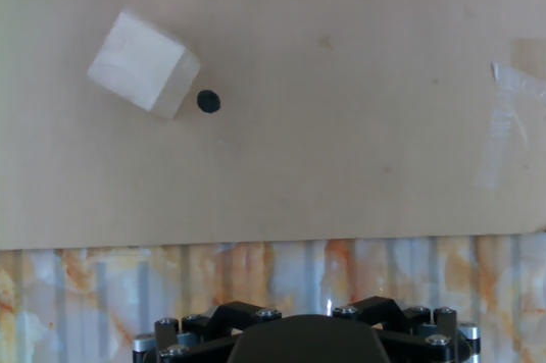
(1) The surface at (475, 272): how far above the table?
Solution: 0.0 cm
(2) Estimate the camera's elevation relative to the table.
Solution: 44.2 cm
